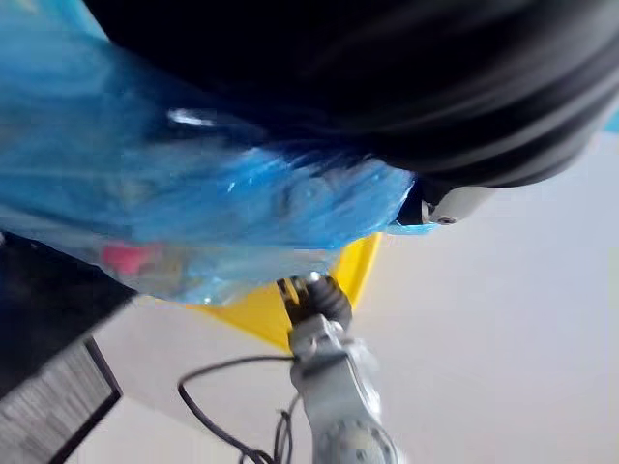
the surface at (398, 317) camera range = 370 millimeters
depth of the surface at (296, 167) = 75 millimeters
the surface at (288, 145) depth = 72 millimeters
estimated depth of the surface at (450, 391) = 415 millimeters
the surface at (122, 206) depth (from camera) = 74 millimeters
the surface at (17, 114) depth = 61 millimeters
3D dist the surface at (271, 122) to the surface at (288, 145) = 7 millimeters
